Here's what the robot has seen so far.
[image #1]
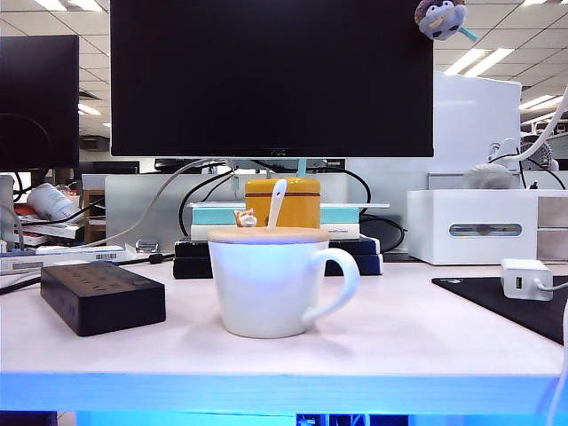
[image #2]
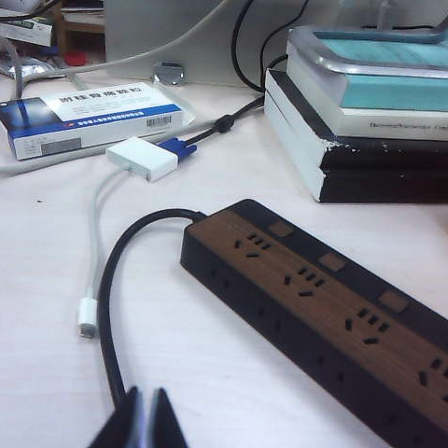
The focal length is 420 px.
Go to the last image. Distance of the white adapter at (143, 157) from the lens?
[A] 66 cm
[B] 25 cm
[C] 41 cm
C
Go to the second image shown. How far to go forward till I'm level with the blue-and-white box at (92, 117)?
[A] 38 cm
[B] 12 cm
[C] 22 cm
A
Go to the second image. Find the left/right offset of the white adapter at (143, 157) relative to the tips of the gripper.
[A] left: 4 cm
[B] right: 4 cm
A
